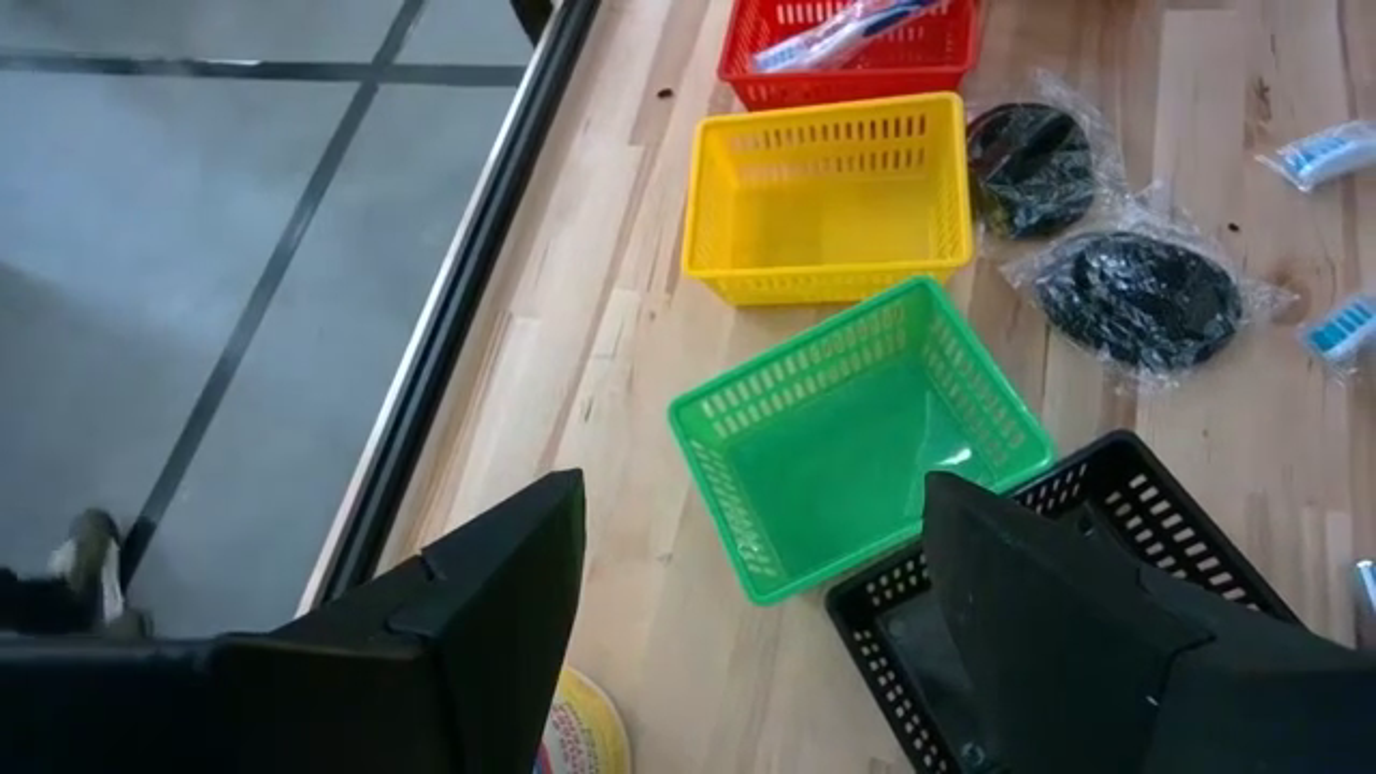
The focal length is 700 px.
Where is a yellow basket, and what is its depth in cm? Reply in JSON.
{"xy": [828, 194], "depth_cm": 44.5}
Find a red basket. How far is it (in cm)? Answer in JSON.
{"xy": [938, 35], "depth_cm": 47.0}
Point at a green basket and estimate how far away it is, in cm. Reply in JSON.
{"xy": [876, 400], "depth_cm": 38.8}
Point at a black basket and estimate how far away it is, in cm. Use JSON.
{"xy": [1110, 486], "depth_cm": 32.2}
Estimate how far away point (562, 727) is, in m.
0.289
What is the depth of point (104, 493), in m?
1.653
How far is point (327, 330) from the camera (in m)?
1.655
